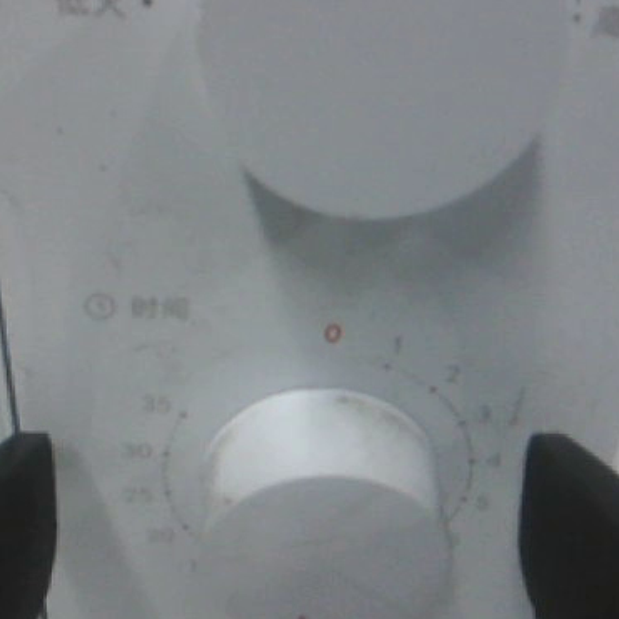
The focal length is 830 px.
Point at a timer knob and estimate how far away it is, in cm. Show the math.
Position in the image: (326, 489)
Opposite edges: (205, 522), (438, 511)
Apparent size = √((438 − 205)² + (522 − 511)²) = 233 px
Actual size ≈ 3.3 cm
Distance from the camera = focal length × actual size ÷ apparent size = 830 × 3.3 ÷ 233 = 11.8 cm
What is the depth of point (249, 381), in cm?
12.5
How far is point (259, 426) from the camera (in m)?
0.122
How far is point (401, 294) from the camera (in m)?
0.118
